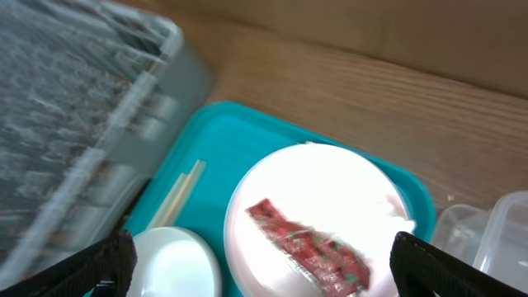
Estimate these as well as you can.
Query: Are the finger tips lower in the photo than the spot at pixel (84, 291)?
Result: no
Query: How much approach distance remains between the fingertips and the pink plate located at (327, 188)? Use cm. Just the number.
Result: 18.0
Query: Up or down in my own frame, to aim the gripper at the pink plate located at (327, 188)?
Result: down
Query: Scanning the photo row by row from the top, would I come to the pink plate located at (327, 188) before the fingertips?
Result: yes
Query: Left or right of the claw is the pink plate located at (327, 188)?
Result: right
